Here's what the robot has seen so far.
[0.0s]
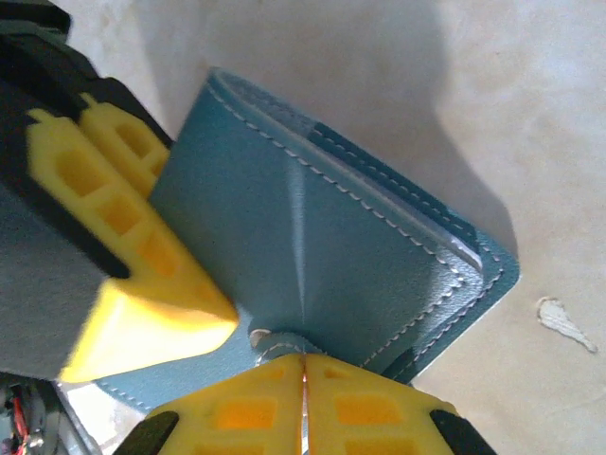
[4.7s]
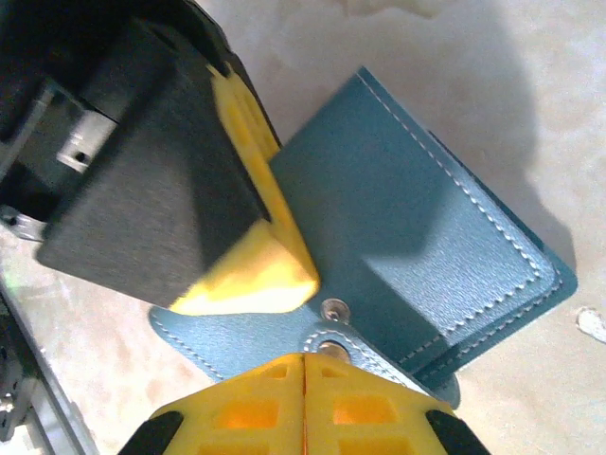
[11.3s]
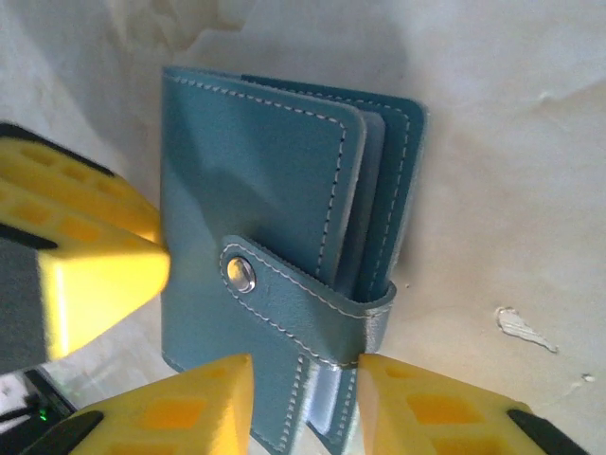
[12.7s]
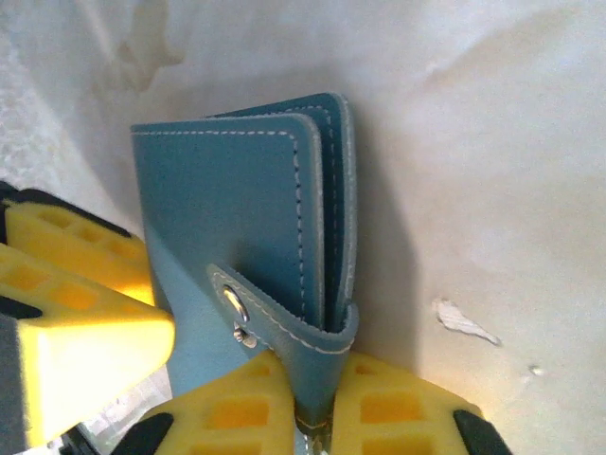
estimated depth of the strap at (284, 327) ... 7.1 centimetres
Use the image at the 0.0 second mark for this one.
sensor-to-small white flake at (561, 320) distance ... 7.7 centimetres
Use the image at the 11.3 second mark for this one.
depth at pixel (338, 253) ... 8.3 centimetres
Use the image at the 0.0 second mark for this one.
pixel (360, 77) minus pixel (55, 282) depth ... 3.5 centimetres
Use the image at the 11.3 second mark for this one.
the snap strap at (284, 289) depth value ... 9.1 centimetres
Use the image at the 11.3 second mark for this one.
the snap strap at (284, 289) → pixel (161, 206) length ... 5.5 centimetres
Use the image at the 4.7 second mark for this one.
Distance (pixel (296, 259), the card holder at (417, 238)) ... 2.9 centimetres
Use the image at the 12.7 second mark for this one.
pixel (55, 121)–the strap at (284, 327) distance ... 21.6 centimetres
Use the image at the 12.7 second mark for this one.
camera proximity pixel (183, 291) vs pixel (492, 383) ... Pixel (492, 383)
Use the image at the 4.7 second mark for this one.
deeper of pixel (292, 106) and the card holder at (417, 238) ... Pixel (292, 106)
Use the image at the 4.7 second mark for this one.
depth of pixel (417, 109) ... 12.4 centimetres
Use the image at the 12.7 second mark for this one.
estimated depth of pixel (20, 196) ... 12.8 centimetres
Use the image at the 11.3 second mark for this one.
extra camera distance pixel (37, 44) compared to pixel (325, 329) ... 10.8 centimetres
